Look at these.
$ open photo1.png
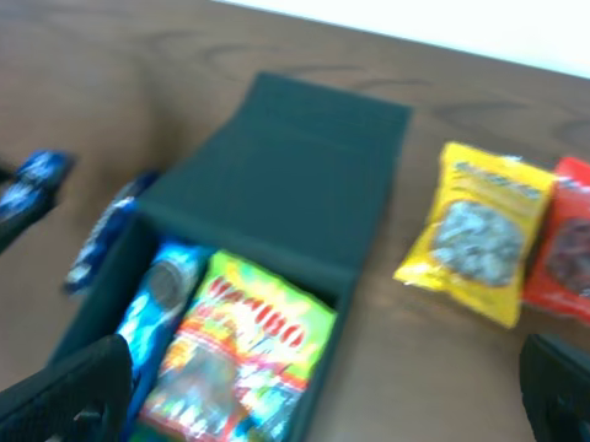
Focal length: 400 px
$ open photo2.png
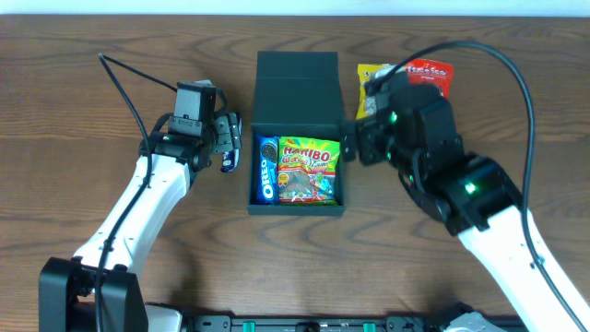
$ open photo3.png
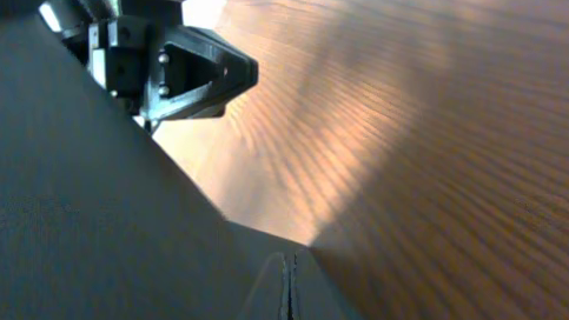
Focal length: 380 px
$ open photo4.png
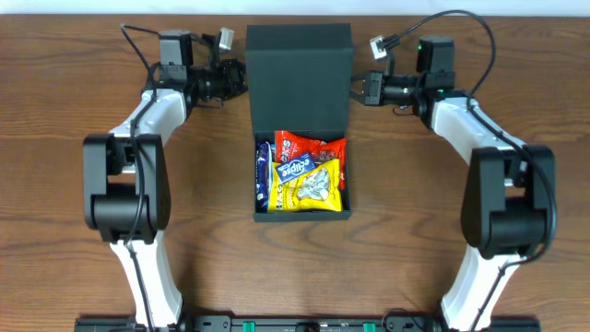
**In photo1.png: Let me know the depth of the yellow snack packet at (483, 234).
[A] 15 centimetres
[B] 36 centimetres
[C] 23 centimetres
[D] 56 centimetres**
B

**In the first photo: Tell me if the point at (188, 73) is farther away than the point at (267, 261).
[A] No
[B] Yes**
B

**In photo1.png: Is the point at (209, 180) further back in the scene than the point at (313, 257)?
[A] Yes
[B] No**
A

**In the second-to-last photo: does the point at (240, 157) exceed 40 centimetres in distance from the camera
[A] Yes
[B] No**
A

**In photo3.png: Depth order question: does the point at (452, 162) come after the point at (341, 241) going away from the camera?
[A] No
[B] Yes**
A

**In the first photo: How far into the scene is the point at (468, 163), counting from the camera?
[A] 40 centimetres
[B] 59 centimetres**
A

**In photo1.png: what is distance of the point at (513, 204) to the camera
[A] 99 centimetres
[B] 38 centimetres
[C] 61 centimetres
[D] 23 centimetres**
B

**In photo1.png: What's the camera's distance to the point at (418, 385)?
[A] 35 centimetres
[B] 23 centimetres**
A

